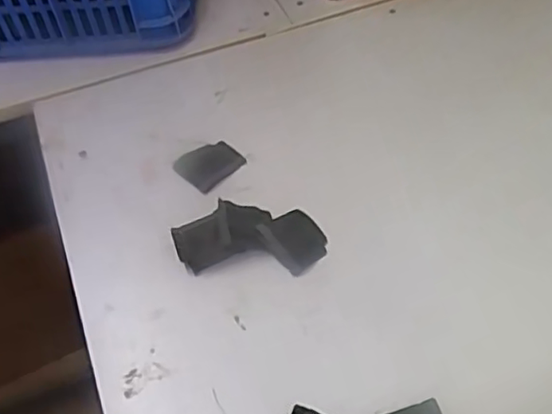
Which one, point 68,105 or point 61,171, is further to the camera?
point 68,105

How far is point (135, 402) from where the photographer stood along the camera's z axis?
469mm

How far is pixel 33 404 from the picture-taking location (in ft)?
3.932

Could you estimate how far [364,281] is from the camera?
509mm

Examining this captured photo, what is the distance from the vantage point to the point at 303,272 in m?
0.519

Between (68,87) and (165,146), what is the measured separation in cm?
17.1

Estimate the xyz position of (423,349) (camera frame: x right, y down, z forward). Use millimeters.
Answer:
(109, 106, 467)

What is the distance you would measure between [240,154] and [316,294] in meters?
0.178

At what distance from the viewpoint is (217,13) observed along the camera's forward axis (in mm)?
791

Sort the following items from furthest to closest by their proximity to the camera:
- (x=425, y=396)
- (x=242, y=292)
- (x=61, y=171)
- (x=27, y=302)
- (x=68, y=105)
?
(x=27, y=302) → (x=68, y=105) → (x=61, y=171) → (x=242, y=292) → (x=425, y=396)

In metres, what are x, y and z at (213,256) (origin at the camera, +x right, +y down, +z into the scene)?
(-0.052, 0.041, 0.530)

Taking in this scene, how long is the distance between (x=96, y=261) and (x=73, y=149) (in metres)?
0.181

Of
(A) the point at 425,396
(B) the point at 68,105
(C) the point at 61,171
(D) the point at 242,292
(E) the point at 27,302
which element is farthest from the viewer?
(E) the point at 27,302

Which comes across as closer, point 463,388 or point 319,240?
point 463,388

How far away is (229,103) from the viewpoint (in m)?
0.670

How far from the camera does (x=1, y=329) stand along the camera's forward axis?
1.071 meters

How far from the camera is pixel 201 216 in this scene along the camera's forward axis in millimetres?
554

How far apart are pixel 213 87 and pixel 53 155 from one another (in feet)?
0.586

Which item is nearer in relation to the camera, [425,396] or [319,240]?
[425,396]

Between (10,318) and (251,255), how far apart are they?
685 millimetres

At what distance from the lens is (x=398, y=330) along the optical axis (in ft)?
1.579

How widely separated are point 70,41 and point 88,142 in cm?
17.4

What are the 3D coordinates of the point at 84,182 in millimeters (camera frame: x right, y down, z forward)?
(-187, -24, 630)
